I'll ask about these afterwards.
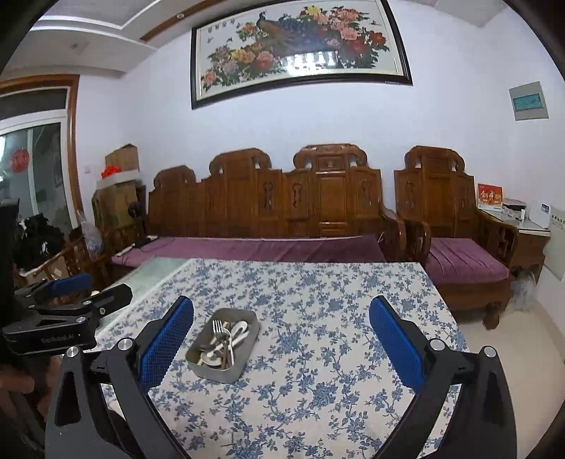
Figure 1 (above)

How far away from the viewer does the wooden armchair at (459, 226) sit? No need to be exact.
Roughly 1.2 meters.

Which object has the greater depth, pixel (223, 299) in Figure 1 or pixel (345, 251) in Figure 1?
Pixel (345, 251) in Figure 1 is the more distant one.

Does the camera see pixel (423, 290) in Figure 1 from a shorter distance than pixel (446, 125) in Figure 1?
Yes

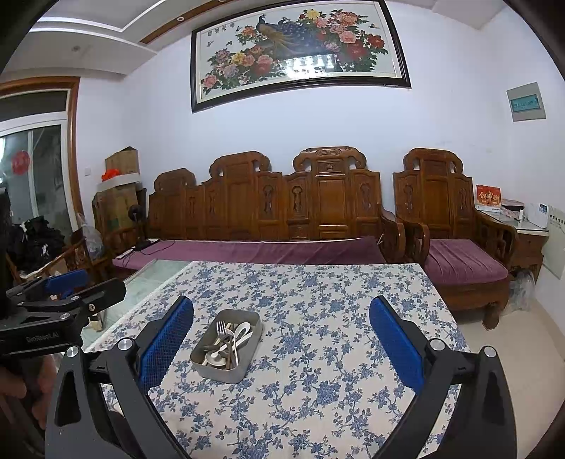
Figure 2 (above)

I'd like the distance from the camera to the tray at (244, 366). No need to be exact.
Estimated at 0.4 meters.

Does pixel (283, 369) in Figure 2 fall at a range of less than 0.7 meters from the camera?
Yes

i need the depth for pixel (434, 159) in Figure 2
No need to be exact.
I'd estimate 1.2 meters.

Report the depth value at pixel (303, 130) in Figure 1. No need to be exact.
Estimated at 1.4 meters.

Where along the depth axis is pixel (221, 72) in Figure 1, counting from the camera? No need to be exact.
I'd say 1.4 meters.

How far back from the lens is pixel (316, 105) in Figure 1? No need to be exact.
Pixel (316, 105) in Figure 1 sits about 1.3 meters away.

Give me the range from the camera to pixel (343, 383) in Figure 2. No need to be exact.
It's 0.4 meters away.

